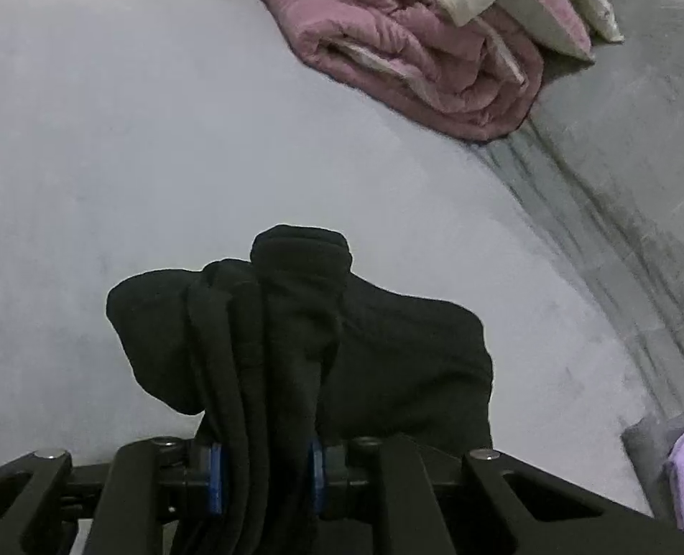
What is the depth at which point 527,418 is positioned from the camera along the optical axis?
0.438 m

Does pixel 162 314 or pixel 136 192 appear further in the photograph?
pixel 136 192

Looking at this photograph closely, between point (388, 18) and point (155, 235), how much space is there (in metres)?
0.713

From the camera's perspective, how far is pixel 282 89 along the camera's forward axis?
26.54 inches

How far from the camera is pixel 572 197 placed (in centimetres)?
93.6

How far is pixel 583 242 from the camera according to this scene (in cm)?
87.5

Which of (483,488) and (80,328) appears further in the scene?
(80,328)

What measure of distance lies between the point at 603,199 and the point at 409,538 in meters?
0.956

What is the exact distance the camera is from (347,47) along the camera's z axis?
85.2 cm

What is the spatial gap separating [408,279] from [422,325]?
1.032 ft

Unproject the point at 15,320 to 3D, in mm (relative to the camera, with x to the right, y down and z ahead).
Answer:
(-151, 20, 216)

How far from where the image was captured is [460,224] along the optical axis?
676mm

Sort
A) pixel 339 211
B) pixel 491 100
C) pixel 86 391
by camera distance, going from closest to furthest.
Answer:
pixel 86 391 < pixel 339 211 < pixel 491 100

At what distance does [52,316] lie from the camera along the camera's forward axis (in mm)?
232

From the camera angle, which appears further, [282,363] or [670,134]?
[670,134]

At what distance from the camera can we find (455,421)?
16.4 cm

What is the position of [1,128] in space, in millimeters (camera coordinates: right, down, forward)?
(-225, -103, 298)

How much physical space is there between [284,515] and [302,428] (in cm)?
2.0

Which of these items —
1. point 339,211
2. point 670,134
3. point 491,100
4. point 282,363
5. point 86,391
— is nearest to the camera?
point 282,363

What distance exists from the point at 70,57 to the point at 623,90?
3.234 ft

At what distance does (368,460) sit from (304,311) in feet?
0.134

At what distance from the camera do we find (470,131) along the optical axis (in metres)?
1.045

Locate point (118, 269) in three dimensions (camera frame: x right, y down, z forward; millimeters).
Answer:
(-125, -5, 282)
